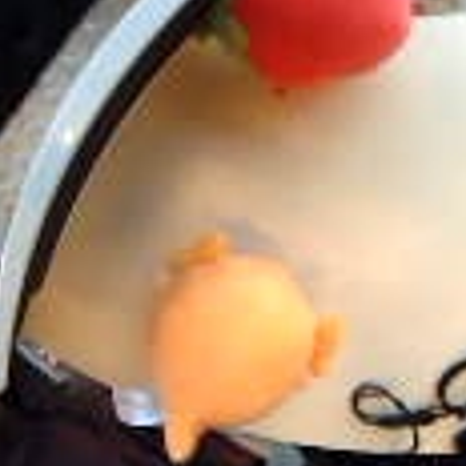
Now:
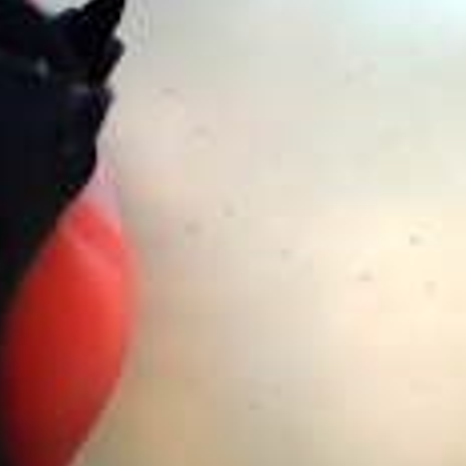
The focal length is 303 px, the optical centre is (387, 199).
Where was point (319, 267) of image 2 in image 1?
[398, 112]
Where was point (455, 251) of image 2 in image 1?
[457, 135]
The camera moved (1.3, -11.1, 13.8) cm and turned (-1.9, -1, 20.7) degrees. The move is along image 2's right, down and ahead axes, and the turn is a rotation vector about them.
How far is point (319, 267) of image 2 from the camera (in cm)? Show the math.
Same point in image 1: (398, 112)
Lens distortion: small
With the camera's turn undone = (398, 112) rotated by (1.9, 1, -20.7) degrees = (370, 102)
Parallax in y = 102 - 267 = -165 px
Pixels from centre = 102 - 199 = -97 px
Depth = (focal length * move down - pixels from centre * move ahead) / parallax = (303 * (-11.1) - (-97) * 13.8) / (-165) = (-3363.3 - (-1338.6)) / (-165) = -2024.7 / (-165) = 12.3 cm
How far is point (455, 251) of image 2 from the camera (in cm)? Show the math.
Same point in image 1: (457, 135)
Lens distortion: small
With the camera's turn undone = (457, 135) rotated by (1.9, 1, -20.7) degrees = (434, 102)
Parallax in y = 102 - 251 = -149 px
Pixels from centre = 102 - 199 = -97 px
Depth = (focal length * move down - pixels from centre * move ahead) / parallax = (303 * (-11.1) - (-97) * 13.8) / (-149) = (-3363.3 - (-1338.6)) / (-149) = -2024.7 / (-149) = 13.6 cm
